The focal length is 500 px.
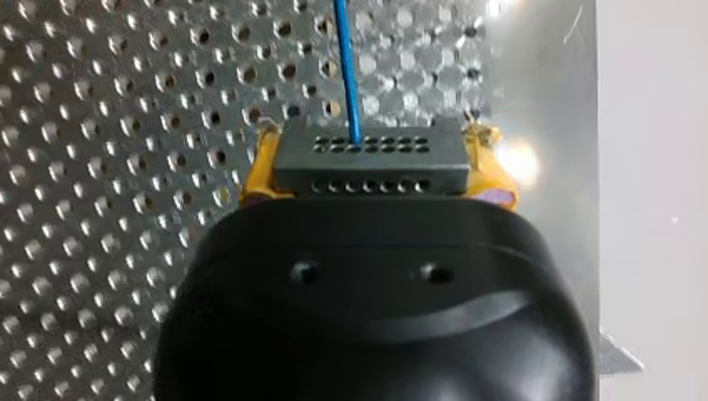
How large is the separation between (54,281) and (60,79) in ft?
0.341

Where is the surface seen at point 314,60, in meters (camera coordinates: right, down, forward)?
(-0.019, -0.071, 0.246)

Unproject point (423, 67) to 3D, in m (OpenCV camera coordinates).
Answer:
(0.035, -0.068, 0.247)

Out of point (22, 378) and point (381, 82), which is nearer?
point (381, 82)

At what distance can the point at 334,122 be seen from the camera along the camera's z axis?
0.822 ft

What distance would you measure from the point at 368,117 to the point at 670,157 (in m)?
0.162

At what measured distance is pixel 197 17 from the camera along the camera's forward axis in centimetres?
24.3

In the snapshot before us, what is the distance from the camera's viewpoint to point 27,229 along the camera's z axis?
0.258 m

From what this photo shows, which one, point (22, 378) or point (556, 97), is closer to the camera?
point (556, 97)

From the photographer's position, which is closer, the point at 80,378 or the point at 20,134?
the point at 20,134

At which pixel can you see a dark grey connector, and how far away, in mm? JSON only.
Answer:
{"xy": [371, 157], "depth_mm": 119}

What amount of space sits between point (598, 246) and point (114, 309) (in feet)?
0.844

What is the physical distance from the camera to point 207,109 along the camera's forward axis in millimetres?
250

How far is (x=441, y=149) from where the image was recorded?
0.400ft

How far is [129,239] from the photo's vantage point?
26.0 cm

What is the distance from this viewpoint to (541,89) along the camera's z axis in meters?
0.250

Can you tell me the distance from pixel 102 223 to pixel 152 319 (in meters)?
0.057

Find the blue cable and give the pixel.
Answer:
[344,67]

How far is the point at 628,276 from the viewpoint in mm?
279
